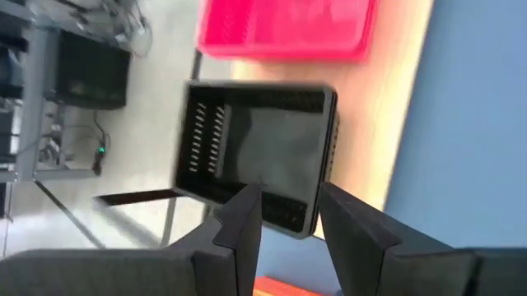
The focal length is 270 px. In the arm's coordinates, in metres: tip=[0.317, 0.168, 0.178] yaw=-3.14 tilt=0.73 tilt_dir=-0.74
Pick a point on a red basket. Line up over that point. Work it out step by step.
Red basket: at (286, 30)
Where the gripper would land: (366, 189)
Error right in the picture ≈ -0.071 m
Error up in the picture ≈ 0.161 m
Picture right, in the arm's axes = (cos(yaw), sin(yaw)) = (cos(-3.14), sin(-3.14)) = (-1.000, -0.002)
Picture up, in the arm's axes = (-sin(yaw), cos(yaw)) = (0.002, -1.000)
Move = error right × picture right + error up × picture up = -0.071 × (-1.000, -0.002) + 0.161 × (0.002, -1.000) = (0.071, -0.161) m
New position = tip + move = (0.317, 0.168) + (0.071, -0.161) = (0.388, 0.007) m
Length of the move = √(0.071² + (-0.161)²) = 0.176 m
Lined up before moving (within 0.02 m)? 0.176 ≥ 0.02, so no
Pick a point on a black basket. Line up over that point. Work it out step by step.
Black basket: at (258, 131)
Where the gripper would land: (366, 189)
Error right in the picture ≈ -0.101 m
Error up in the picture ≈ 0.058 m
Picture right, in the arm's axes = (cos(yaw), sin(yaw)) = (cos(-3.14), sin(-3.14)) = (-1.000, -0.002)
Picture up, in the arm's axes = (-sin(yaw), cos(yaw)) = (0.002, -1.000)
Move = error right × picture right + error up × picture up = -0.101 × (-1.000, -0.002) + 0.058 × (0.002, -1.000) = (0.101, -0.058) m
New position = tip + move = (0.317, 0.168) + (0.101, -0.058) = (0.418, 0.110) m
Length of the move = √(0.101² + (-0.058)²) = 0.116 m
Lined up before moving (within 0.02 m)? 0.116 ≥ 0.02, so no
